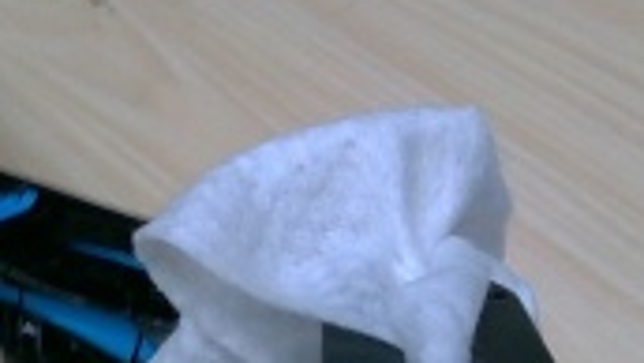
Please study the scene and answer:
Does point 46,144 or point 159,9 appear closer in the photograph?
point 46,144

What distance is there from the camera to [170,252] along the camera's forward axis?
0.098 metres

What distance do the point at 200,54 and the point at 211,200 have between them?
0.710ft

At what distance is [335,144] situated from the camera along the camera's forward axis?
0.317 ft

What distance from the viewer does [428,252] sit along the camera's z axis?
0.097 metres

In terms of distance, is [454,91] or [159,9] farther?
[159,9]

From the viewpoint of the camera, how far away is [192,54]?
1.003 feet

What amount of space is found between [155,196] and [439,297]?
0.559ft

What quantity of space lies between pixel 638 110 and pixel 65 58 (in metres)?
0.202

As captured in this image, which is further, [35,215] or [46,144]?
[46,144]

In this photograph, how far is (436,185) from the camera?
99 mm

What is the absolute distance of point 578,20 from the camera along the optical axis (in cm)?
31.5

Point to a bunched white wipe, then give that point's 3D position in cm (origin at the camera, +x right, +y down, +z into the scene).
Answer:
[346,237], at (0.3, 0.7, 9.6)

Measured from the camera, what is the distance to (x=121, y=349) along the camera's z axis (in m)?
0.159

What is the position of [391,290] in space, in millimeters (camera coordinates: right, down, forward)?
(8, 13, 93)

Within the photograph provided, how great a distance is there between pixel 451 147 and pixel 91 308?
0.092 metres

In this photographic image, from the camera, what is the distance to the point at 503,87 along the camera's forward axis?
0.285 m

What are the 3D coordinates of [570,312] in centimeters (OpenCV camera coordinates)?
(6.6, 3.5, 21.2)
